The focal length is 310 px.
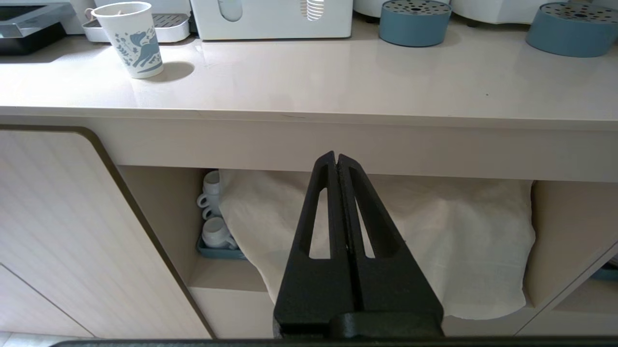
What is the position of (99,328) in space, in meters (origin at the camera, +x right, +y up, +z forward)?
(-0.644, -0.468, 0.949)

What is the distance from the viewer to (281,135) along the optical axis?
0.414 meters

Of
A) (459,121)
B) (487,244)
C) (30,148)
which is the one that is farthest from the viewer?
(487,244)

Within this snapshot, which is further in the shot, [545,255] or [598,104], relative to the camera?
[545,255]

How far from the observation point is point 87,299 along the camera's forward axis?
81.1 cm

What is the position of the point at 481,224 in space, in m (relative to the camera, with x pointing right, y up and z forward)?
(0.361, -0.103, 0.658)

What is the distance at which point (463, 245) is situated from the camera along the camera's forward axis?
0.668m

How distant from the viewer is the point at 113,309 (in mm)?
840

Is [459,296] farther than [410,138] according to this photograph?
Yes

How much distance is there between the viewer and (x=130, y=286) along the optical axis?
733mm

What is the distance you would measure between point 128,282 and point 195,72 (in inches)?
21.01

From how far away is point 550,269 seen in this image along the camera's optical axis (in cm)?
65.3

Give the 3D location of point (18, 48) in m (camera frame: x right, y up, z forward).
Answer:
(-0.498, 0.217, 0.535)

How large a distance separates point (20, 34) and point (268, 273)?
616 mm

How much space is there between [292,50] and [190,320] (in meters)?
0.740

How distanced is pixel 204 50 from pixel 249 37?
0.085 metres

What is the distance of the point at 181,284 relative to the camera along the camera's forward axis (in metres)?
0.723

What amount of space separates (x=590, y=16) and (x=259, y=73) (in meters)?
0.526

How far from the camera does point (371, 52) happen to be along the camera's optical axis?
526 mm

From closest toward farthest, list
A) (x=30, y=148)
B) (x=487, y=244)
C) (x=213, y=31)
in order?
(x=30, y=148) → (x=213, y=31) → (x=487, y=244)

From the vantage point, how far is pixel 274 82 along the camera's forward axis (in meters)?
0.449

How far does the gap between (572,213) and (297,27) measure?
624 mm
